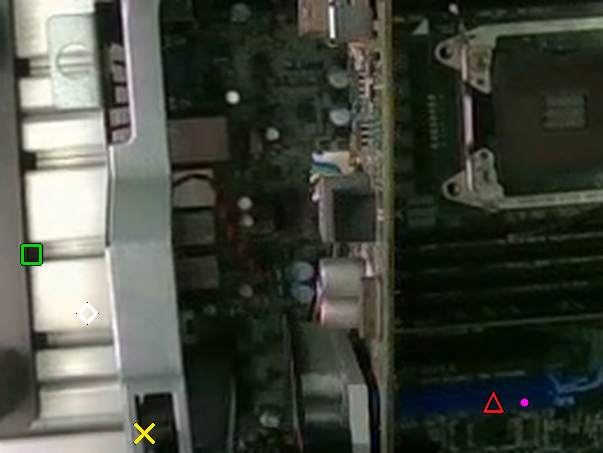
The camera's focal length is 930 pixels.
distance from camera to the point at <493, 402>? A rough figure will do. around 394 mm
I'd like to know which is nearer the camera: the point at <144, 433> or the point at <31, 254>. the point at <144, 433>
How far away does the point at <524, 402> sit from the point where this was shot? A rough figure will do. around 394 mm
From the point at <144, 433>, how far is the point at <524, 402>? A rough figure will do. around 206 mm
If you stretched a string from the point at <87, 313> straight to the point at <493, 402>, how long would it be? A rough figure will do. around 179 mm
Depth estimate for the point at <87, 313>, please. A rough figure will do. around 406 mm
